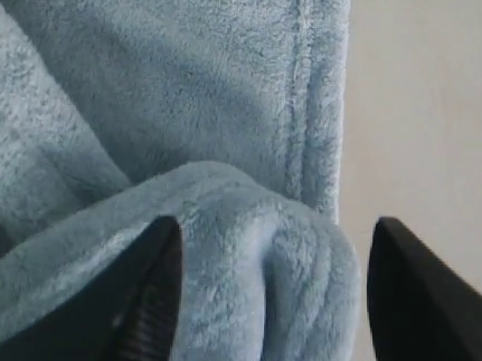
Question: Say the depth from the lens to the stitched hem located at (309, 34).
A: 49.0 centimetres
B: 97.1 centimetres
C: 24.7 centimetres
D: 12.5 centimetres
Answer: C

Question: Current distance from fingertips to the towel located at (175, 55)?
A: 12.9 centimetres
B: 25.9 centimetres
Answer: A

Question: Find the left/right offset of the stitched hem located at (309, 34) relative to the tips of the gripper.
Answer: right: 1.4 centimetres

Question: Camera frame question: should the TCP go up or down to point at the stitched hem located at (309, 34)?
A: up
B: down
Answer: A

